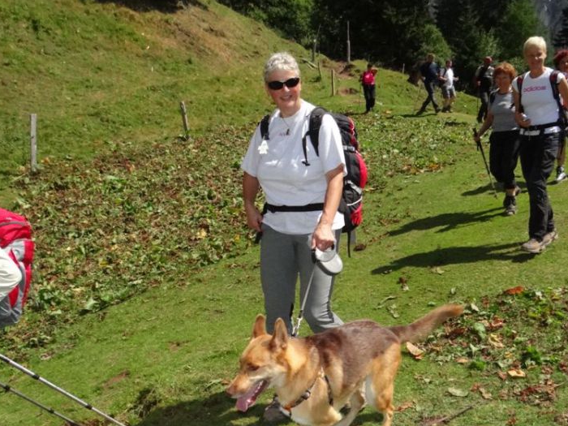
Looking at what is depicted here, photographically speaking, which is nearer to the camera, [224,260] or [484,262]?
[484,262]

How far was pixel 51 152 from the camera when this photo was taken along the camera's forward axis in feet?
65.2

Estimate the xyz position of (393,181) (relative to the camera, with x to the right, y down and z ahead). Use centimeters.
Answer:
(290, -83, 1432)

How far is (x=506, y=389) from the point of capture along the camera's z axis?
506cm

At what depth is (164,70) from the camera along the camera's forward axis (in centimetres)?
2998

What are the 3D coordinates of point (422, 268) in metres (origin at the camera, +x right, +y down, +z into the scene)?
(2.18, 0.87, 8.53)

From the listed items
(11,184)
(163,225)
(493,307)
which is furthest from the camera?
(11,184)

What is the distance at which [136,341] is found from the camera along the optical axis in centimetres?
845

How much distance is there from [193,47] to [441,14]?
54591 millimetres

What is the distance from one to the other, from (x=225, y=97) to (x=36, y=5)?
39.2 feet

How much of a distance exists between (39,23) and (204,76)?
8.54m

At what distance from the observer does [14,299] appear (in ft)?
14.4

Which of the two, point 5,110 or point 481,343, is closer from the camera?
point 481,343

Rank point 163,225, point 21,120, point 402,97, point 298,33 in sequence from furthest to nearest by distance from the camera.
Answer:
point 298,33 → point 402,97 → point 21,120 → point 163,225

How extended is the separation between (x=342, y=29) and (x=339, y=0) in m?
3.59

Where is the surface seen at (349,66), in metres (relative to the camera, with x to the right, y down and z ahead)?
(4.63, -10.30, 38.74)

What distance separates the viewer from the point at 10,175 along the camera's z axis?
713 inches

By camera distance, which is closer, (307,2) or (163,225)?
(163,225)

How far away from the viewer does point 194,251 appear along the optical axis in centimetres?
1213

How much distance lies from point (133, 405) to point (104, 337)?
2863 millimetres

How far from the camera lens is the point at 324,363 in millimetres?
4330

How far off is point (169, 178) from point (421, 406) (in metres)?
13.0

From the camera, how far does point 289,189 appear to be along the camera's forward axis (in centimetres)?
469
